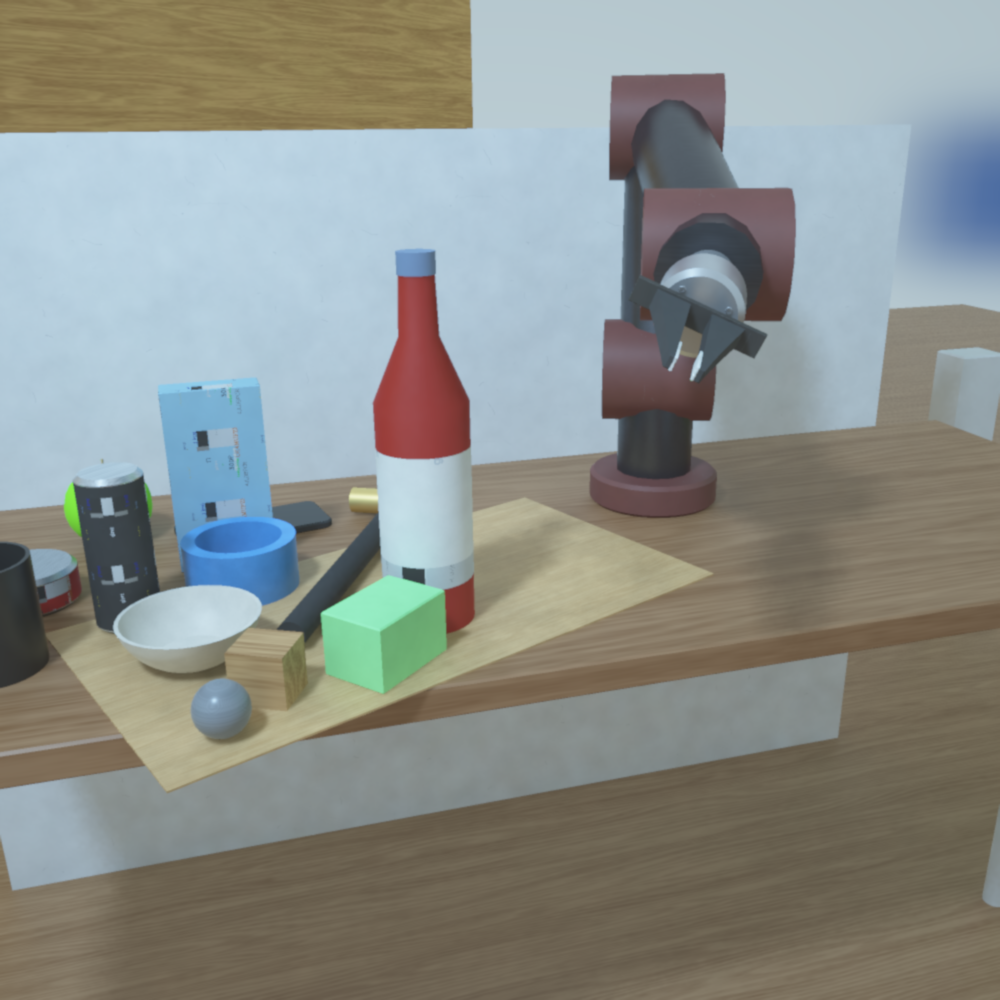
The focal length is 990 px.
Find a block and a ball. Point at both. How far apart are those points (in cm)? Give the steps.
Block: pixel (269, 667), depth ≈ 69.1 cm
Ball: pixel (221, 708), depth ≈ 64.9 cm
Offset in the image plane ≈ 2.9 cm
Depth offset = 69.1 − 64.9 = 4.2 cm
Distance = √(offset in the image plane² + depth offset²) = √(2.9² + 4.2²) = 5.1 cm
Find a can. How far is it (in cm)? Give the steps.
Location: (115, 538)
Edges: (105, 463), (129, 605)
Size in pixels = √((129 − 105)² + (605 − 463)²) = 144 px
Real size ≈ 11.6 cm
Distance = focal length × real size ÷ size in pixels = 990 × 11.6 ÷ 144 = 79.8 cm
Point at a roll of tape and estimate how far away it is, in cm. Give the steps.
Location: (248, 568)
Edges: (183, 567), (297, 557)
Size in pixels = √((297 − 183)² + (567 − 557)²) = 114 px
Real size ≈ 9.6 cm
Distance = focal length × real size ÷ size in pixels = 990 × 9.6 ÷ 114 = 83.4 cm
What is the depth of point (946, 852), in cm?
146.8
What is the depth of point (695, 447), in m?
1.295
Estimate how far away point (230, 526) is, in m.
0.919
